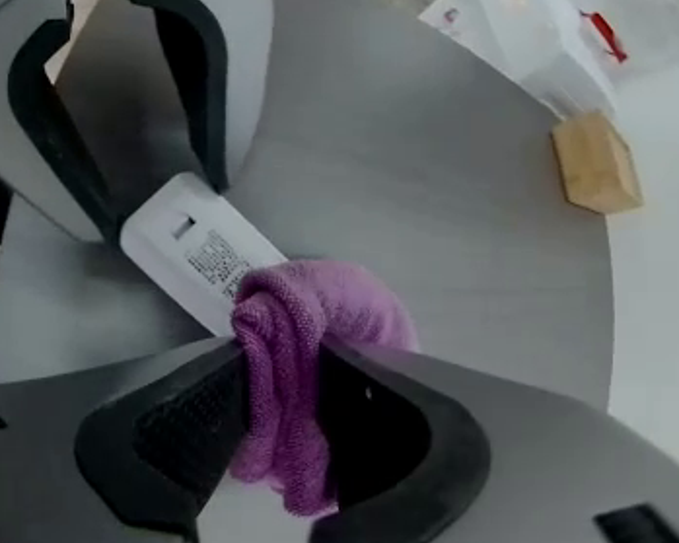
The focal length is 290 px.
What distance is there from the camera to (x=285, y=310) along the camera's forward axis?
4.25 inches

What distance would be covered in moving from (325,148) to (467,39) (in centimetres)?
46.4

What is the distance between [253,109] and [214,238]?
0.057 meters

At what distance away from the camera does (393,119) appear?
206 mm

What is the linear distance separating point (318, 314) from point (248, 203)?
75 mm

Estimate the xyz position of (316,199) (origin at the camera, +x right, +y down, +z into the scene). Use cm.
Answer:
(-1.3, -4.2, 16.9)

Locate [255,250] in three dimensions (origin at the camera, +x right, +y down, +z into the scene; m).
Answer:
(-0.037, -0.009, 0.128)

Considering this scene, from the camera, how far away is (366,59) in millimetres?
197

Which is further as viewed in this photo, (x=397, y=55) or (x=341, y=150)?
(x=397, y=55)

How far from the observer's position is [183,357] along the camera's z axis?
0.284 ft

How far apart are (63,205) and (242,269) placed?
0.076m

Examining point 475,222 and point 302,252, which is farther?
point 475,222

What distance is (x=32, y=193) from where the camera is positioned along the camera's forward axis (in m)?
0.063

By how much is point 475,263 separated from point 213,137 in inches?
8.84

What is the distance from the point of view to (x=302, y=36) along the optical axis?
0.548 feet

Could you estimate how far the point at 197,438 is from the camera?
74 mm

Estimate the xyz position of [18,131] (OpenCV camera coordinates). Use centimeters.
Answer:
(-9.3, -3.5, 4.8)

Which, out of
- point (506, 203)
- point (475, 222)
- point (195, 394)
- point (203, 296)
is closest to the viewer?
point (195, 394)

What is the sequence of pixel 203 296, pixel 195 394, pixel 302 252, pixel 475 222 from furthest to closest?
pixel 475 222 → pixel 302 252 → pixel 203 296 → pixel 195 394

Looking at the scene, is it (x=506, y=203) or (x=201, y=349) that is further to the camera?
(x=506, y=203)

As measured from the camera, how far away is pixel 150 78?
116 mm

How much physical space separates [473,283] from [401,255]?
0.268 feet

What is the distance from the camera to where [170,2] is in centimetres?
4.7
